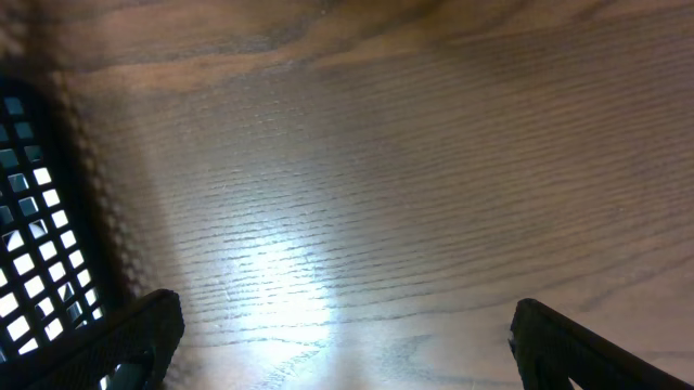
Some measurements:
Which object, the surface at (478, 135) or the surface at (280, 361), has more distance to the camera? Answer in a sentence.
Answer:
Between the surface at (478, 135) and the surface at (280, 361), the greater distance from the camera belongs to the surface at (280, 361).
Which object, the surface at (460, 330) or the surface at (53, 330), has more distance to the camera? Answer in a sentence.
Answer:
Between the surface at (460, 330) and the surface at (53, 330), the greater distance from the camera belongs to the surface at (460, 330).
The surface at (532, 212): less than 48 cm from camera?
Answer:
yes
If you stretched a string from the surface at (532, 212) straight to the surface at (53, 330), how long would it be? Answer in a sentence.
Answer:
The Euclidean distance from the surface at (532, 212) to the surface at (53, 330) measures 26.9 cm.
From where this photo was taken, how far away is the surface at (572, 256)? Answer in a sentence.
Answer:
Seen from the camera, the surface at (572, 256) lies at a depth of 22.0 cm.
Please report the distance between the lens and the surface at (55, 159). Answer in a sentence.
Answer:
Relative to the camera, the surface at (55, 159) sits at a depth of 19.8 cm.
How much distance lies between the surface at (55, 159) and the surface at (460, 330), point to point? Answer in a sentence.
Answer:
The surface at (460, 330) lies at a distance from the surface at (55, 159) of about 26.9 cm.
